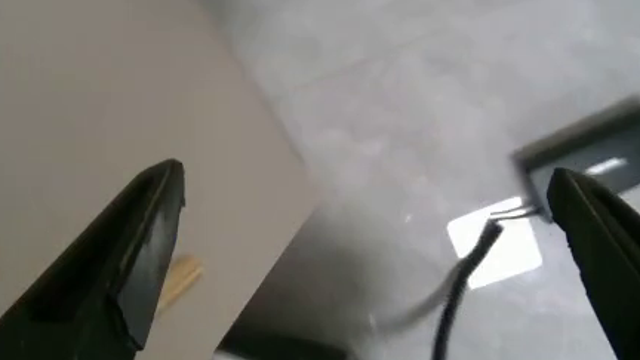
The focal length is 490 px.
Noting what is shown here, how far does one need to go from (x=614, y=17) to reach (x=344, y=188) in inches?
18.27

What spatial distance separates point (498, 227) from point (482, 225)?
0.080ft

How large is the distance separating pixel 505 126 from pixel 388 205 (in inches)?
8.33

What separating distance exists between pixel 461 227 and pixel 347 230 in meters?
0.178

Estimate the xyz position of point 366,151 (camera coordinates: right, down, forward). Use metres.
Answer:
(0.072, -0.043, 0.738)

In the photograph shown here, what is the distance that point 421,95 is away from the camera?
71.7cm

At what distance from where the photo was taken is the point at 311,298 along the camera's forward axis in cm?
78.5

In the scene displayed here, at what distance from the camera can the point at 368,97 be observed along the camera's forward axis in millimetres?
726

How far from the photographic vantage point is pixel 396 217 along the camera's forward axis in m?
0.746

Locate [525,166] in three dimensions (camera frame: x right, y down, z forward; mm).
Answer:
(303, -20, 697)

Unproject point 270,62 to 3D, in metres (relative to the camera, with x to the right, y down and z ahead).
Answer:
(-0.076, -0.179, 0.737)

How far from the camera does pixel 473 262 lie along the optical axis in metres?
0.741

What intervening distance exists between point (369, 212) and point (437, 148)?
5.67 inches

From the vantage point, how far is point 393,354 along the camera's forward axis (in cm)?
78.2

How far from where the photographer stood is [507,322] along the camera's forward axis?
74.7 centimetres

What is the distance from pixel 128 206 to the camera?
0.105 m

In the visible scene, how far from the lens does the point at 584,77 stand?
687 mm

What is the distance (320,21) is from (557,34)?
34.6 centimetres
